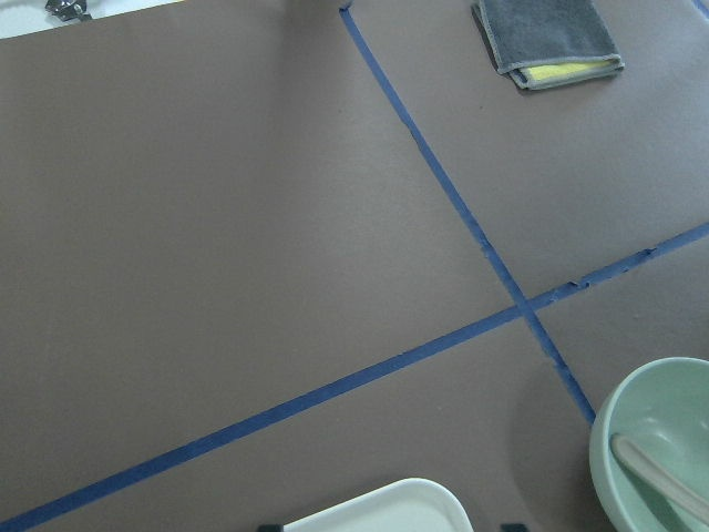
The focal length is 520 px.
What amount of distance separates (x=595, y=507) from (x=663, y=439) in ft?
0.229

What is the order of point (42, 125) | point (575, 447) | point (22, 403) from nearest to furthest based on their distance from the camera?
point (22, 403), point (575, 447), point (42, 125)

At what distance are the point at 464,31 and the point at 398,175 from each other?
0.193m

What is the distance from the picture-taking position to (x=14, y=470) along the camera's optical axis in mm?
314

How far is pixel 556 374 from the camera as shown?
37.4cm

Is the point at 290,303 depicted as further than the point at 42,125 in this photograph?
No

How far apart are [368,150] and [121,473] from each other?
0.993ft

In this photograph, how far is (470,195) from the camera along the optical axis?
17.01 inches

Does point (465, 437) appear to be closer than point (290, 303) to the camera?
Yes

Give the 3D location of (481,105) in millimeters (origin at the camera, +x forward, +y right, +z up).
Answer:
(475, 116, 150)

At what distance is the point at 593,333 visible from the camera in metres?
0.391

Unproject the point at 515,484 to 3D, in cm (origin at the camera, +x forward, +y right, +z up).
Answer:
(33.9, 10.6, -14.2)

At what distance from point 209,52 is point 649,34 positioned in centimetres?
45.2

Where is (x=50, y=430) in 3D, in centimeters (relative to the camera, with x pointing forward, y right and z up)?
(32.5, -19.3, -10.2)

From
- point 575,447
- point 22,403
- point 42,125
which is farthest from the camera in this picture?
point 42,125

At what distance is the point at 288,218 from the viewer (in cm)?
40.6

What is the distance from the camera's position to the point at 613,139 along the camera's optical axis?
474 mm

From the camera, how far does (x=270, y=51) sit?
47.7cm

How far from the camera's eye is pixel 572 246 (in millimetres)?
421

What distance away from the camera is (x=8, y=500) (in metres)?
0.307

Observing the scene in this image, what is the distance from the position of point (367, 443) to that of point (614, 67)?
1.415 feet

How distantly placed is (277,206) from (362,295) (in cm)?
10.0

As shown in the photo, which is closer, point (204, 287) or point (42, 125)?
point (204, 287)
